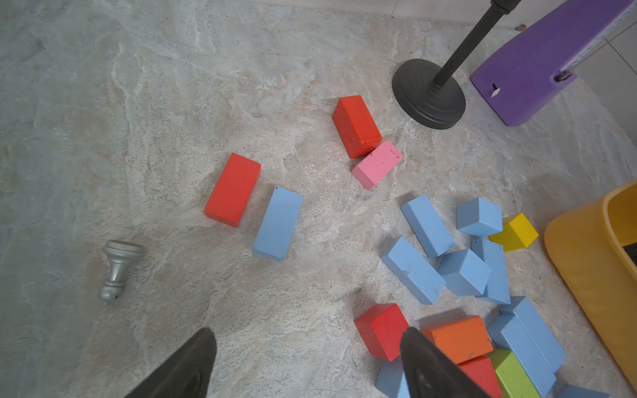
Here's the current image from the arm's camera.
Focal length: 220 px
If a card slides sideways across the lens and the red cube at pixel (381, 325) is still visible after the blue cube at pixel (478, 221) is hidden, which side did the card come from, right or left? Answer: right
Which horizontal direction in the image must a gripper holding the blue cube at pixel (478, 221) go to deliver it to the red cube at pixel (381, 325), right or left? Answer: left
